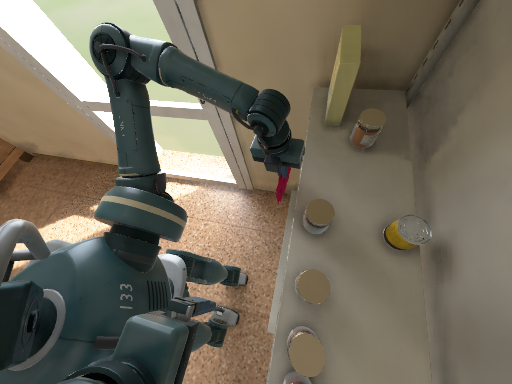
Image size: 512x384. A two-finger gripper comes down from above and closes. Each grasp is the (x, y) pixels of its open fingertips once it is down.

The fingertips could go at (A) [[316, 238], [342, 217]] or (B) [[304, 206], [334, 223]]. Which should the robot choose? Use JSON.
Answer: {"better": "B", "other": "slips"}

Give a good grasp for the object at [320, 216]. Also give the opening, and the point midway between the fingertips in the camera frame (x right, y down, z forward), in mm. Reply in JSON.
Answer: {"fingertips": [[302, 208], [335, 223]], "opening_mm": 88, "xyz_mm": [159, 60, 521]}

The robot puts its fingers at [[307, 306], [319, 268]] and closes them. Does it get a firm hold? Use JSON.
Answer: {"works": true}

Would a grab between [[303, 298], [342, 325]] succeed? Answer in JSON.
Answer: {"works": false, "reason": "finger_hits_object"}

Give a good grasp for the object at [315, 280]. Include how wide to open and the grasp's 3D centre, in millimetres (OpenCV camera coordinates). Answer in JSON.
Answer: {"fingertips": [[308, 265], [316, 308]], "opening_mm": 87, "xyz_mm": [125, 210, 455]}

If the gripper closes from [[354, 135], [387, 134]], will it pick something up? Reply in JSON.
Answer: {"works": false, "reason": "slips"}

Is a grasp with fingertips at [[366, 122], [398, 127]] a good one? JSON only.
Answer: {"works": false, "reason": "finger_hits_object"}

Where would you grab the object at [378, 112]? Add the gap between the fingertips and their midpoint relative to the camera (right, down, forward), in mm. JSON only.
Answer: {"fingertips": [[353, 120], [384, 130]], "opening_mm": 89, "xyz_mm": [334, -196, 605]}

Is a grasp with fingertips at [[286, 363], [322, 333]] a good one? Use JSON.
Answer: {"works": true}

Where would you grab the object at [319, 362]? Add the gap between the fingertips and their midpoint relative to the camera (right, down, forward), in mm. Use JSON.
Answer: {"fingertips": [[284, 357], [326, 342]], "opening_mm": 88, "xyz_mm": [99, 316, 408]}

